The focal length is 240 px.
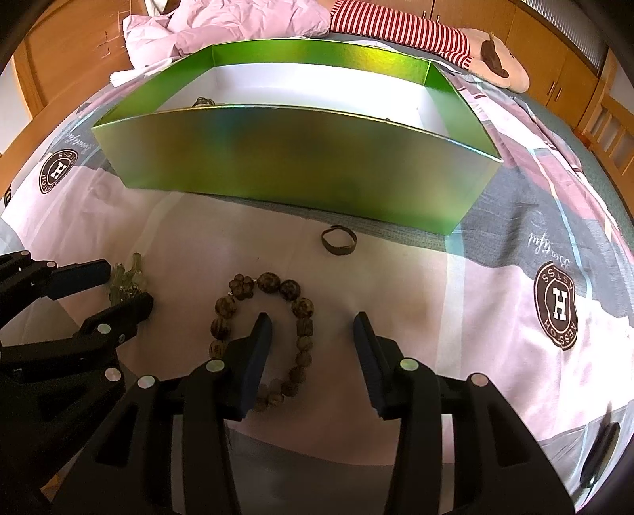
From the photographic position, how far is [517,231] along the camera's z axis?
0.504ft

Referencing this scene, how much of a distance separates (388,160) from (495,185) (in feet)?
0.546

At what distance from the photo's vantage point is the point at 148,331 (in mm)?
113

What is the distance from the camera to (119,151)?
0.127m

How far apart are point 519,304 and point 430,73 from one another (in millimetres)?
250

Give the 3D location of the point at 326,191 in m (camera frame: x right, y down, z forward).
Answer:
(0.008, -0.040, 0.142)

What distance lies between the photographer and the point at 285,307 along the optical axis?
0.127m

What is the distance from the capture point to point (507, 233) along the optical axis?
158 mm

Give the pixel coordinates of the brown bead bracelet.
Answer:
[304,327]

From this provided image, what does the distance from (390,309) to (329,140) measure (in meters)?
0.094

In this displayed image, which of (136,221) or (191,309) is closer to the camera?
(191,309)

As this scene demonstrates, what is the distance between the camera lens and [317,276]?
0.136 m

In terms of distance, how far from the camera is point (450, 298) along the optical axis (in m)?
0.131

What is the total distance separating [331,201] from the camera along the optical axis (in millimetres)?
148

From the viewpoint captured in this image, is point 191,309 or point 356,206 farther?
point 356,206

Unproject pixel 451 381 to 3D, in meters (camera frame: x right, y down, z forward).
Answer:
(0.051, 0.046, 0.071)

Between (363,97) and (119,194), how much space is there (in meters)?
0.287

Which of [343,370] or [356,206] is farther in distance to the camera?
[356,206]
